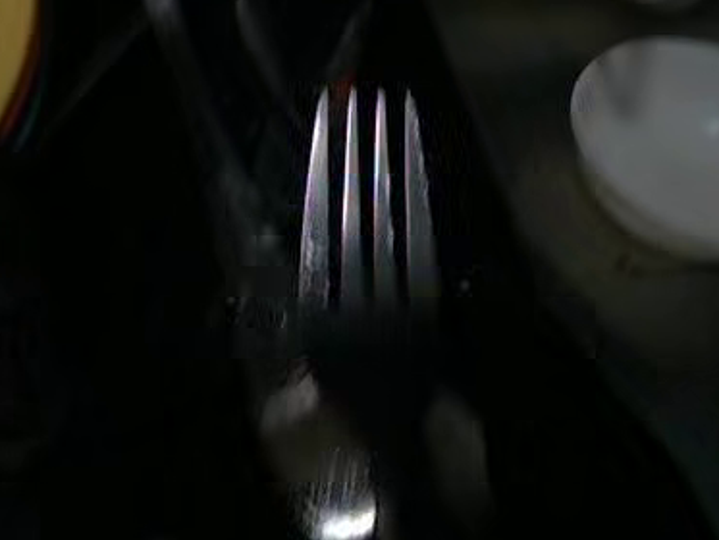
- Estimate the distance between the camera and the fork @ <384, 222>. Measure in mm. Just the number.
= 107
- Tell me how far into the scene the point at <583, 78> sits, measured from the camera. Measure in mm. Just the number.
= 433
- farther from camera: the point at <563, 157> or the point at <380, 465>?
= point at <563, 157>
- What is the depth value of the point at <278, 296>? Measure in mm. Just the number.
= 107
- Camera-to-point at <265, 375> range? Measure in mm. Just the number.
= 98
